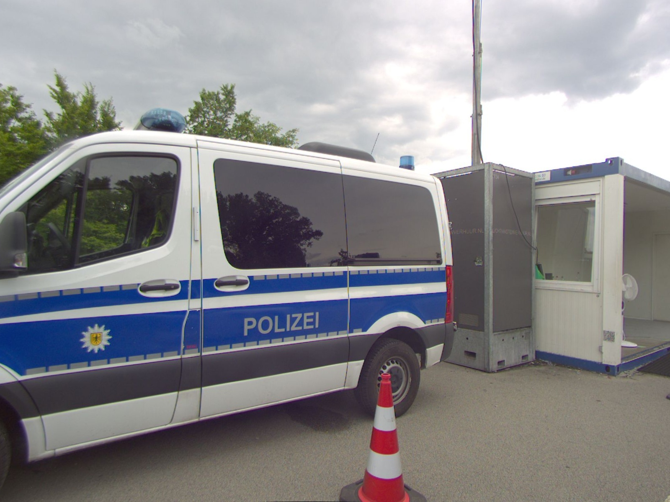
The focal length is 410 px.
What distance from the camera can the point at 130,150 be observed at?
257 centimetres

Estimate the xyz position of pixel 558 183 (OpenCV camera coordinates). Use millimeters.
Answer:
(3244, -953, 6204)

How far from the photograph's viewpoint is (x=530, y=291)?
21.3ft

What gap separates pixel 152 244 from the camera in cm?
261

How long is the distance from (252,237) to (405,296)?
1.97 metres

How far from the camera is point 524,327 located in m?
6.30

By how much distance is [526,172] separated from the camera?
638 cm

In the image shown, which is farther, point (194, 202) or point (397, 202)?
point (397, 202)

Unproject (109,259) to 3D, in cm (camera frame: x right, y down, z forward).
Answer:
(-226, 9, 401)

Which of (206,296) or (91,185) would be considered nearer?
(206,296)

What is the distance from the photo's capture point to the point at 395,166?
13.1 feet

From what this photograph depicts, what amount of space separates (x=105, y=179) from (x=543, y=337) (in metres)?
6.18

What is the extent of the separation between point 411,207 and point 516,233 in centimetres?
273

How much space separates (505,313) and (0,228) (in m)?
5.91

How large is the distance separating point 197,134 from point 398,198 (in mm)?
1988

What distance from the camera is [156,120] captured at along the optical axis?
109 inches

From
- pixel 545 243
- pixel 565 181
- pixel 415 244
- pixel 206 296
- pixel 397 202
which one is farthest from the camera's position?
pixel 545 243

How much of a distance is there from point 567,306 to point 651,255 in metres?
6.04

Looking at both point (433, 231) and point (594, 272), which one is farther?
point (594, 272)

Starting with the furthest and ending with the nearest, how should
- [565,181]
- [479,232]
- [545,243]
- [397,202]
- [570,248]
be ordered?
1. [570,248]
2. [545,243]
3. [565,181]
4. [479,232]
5. [397,202]

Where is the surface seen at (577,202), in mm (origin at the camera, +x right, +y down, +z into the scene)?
(3559, -689, 6272)

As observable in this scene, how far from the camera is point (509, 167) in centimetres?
601

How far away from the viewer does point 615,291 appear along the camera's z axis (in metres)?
5.74
